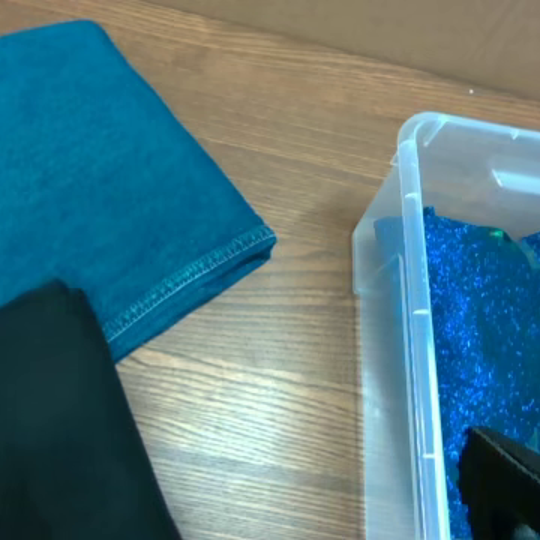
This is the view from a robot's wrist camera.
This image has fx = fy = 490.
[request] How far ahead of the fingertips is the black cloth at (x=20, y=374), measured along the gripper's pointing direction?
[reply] Around 16.4 cm.
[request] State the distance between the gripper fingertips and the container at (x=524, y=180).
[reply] Around 39.2 cm.
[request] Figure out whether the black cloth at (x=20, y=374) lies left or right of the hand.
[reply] Left.
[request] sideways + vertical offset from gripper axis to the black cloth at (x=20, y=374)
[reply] 12.2 cm to the left, 11.2 cm down.
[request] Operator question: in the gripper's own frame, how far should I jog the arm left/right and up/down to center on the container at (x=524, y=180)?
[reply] 23.9 cm to the right, 3.3 cm down.
